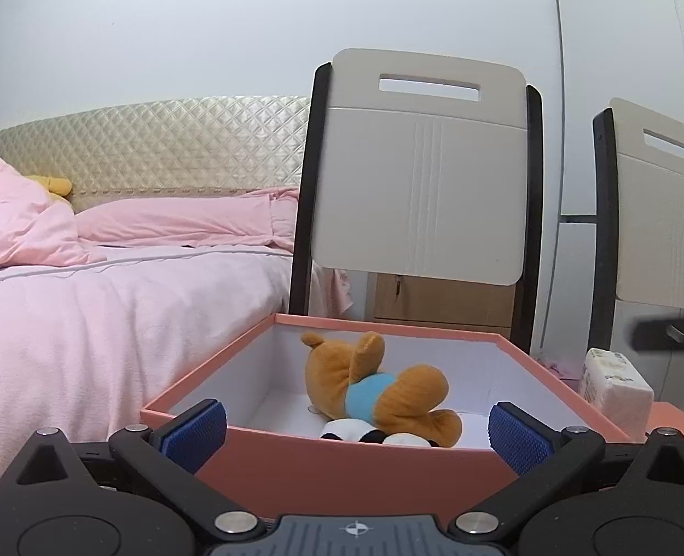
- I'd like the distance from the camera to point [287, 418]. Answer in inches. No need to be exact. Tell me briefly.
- Looks like 18 inches.
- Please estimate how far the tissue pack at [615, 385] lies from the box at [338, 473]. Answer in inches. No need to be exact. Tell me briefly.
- About 11 inches apart.
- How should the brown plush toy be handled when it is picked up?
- It should be grasped gently around its body, as it is soft and will compress under pressure.
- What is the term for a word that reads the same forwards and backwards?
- Such a word is called a palindrome.
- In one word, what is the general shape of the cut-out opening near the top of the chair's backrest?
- Rectangular
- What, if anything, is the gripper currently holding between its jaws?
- The gripper is not holding anything between its jaws.
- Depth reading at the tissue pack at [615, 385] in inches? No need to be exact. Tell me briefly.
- Roughly 12 inches.
